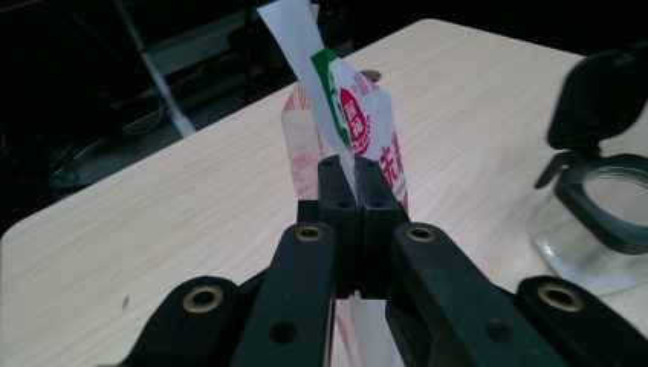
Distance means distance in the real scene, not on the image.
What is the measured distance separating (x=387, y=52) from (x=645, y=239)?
1.618 ft

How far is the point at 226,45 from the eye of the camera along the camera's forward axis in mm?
1633

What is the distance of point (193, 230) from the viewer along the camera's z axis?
0.37 meters

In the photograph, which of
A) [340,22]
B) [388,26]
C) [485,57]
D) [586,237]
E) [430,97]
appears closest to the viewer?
[586,237]

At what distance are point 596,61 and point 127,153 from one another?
5.767 feet

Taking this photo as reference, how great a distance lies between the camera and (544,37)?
29.64 inches

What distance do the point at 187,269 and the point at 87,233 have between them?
154 millimetres

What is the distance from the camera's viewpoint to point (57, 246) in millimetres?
382

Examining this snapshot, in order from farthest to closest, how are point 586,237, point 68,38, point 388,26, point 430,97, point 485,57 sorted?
point 68,38 → point 388,26 → point 485,57 → point 430,97 → point 586,237

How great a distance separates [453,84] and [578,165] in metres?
0.28

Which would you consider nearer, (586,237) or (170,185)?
(586,237)

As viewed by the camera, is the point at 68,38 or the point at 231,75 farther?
the point at 231,75

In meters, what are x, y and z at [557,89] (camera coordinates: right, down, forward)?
(0.326, -0.132, 0.459)

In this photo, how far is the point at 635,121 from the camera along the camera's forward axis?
25.4 centimetres

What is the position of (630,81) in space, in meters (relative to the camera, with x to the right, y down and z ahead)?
(0.214, -0.071, 0.230)

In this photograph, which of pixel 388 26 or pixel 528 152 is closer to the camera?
pixel 528 152

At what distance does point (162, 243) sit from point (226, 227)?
0.238 ft

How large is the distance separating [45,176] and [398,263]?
188.2 cm

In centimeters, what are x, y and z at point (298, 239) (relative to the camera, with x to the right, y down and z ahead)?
(-0.5, 1.2, 7.3)

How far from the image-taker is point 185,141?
0.49 m

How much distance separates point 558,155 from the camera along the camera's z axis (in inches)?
10.93

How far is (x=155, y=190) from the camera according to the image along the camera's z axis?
0.43 m

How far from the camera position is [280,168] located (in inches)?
16.65
